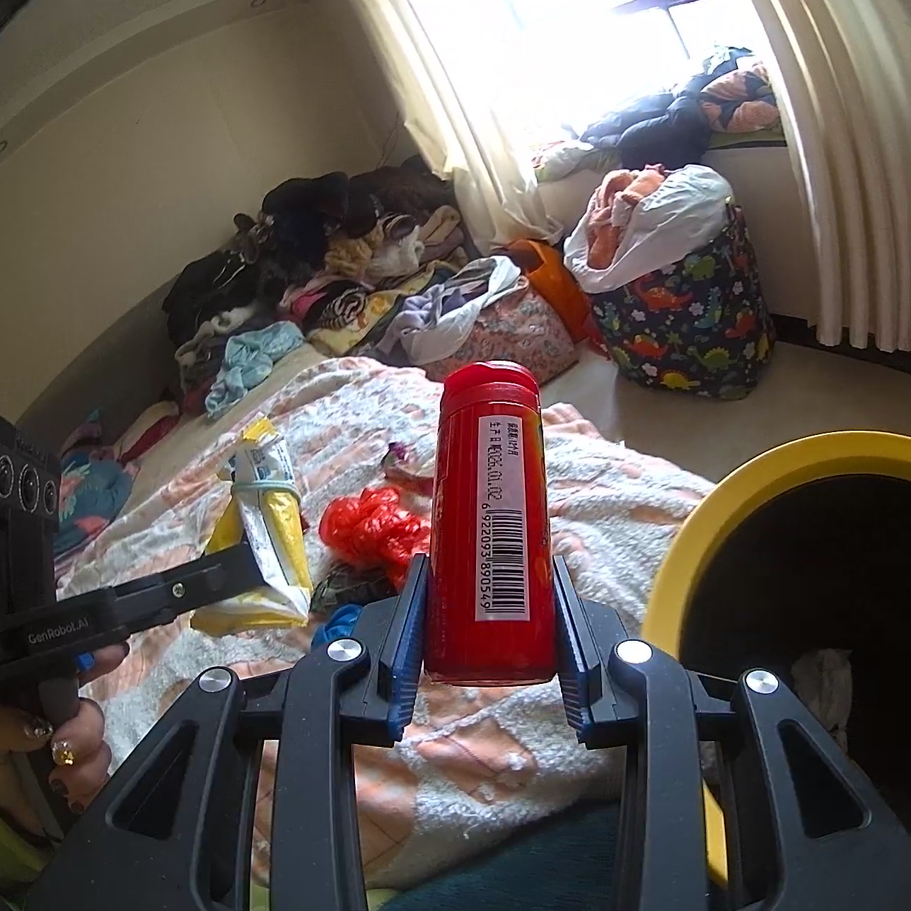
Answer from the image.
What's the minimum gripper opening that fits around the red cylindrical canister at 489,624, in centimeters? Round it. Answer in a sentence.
From the image, the width of the red cylindrical canister at 489,624 is estimated at 3 centimeters.
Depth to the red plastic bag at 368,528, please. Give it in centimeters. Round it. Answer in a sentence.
From the viewpoint of this photo, the red plastic bag at 368,528 is 30 centimeters away.
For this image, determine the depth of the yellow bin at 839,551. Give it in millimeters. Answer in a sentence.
Seen from the camera, the yellow bin at 839,551 lies at a depth of 224 millimeters.
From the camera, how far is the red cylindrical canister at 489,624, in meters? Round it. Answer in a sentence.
The distance from the camera to the red cylindrical canister at 489,624 is 0.09 meters.
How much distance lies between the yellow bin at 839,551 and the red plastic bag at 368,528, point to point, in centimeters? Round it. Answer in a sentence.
The distance separating the yellow bin at 839,551 and the red plastic bag at 368,528 is roughly 34 centimeters.
